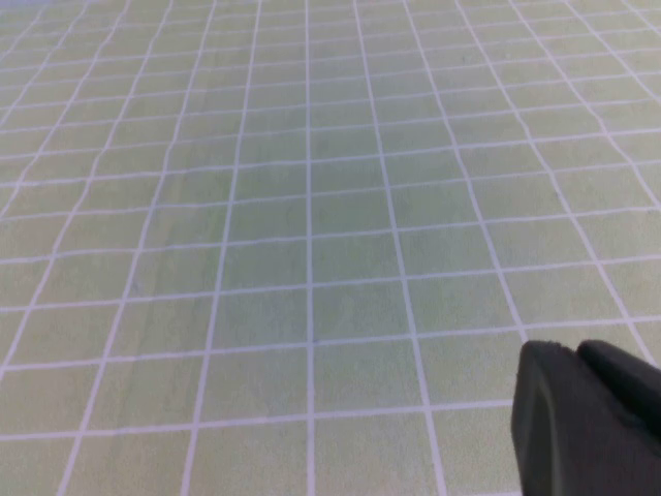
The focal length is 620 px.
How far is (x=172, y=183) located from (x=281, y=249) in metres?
0.10

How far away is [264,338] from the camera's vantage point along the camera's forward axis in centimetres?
30.5

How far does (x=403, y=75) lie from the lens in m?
0.50

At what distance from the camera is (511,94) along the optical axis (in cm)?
46.0

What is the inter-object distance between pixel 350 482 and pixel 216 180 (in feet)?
0.75

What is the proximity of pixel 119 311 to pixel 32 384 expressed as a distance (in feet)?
0.18

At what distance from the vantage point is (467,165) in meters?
0.40

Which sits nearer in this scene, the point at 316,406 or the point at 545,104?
the point at 316,406

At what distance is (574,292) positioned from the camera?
309 mm

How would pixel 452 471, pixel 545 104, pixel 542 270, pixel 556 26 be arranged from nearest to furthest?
1. pixel 452 471
2. pixel 542 270
3. pixel 545 104
4. pixel 556 26

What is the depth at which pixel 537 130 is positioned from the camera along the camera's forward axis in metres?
0.42

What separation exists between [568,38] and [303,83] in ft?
0.74

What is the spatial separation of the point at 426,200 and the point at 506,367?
0.13 meters

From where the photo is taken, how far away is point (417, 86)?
48.3cm

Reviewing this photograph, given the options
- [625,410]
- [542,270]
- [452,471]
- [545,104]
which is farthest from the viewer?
[545,104]

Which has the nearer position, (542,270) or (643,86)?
(542,270)

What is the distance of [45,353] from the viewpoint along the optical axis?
1.014ft

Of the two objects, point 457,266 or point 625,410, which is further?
point 457,266

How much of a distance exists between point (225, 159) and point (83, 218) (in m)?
0.10

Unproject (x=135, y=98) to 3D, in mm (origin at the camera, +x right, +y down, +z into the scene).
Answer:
(-154, -128, 509)

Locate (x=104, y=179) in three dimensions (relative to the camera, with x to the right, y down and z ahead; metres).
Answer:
(-0.149, -0.052, 0.421)

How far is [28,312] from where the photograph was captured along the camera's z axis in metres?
0.33

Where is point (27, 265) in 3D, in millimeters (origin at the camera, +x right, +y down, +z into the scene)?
(-172, 5, 361)
